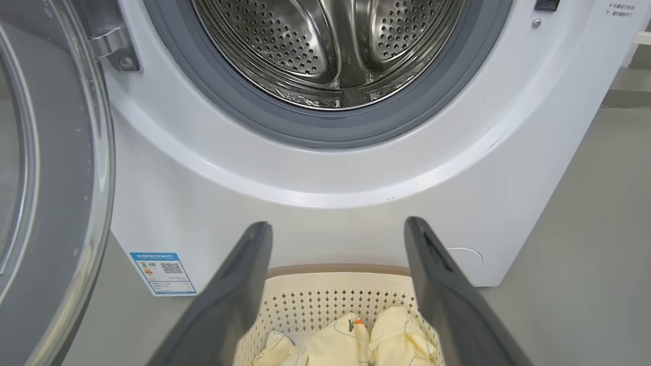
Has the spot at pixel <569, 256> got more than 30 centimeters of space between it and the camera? Yes.
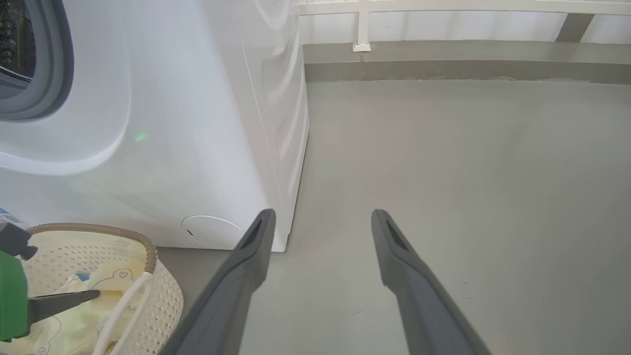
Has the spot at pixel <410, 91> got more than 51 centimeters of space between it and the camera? Yes.
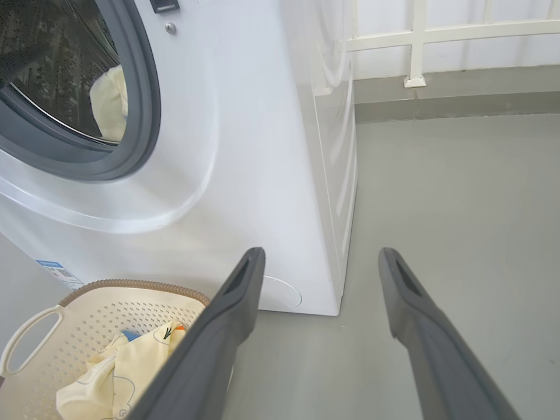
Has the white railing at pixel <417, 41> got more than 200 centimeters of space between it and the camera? No.
